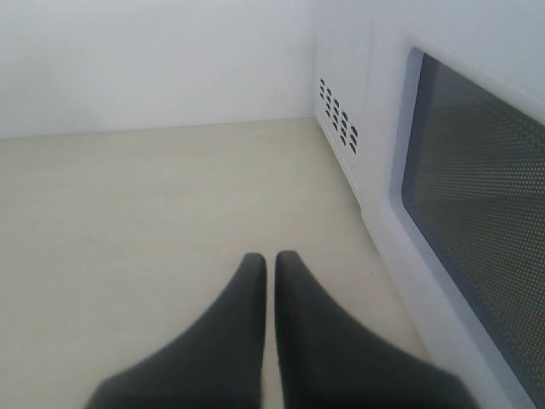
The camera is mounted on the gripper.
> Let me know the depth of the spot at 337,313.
3.2 in
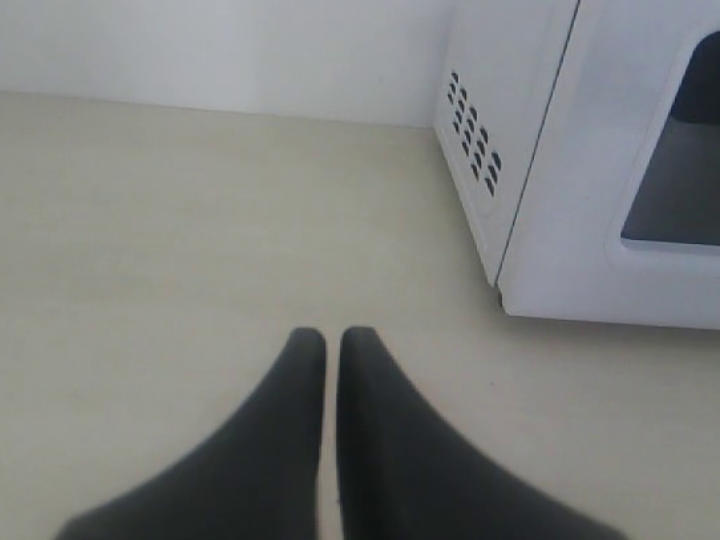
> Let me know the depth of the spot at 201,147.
23.1 in
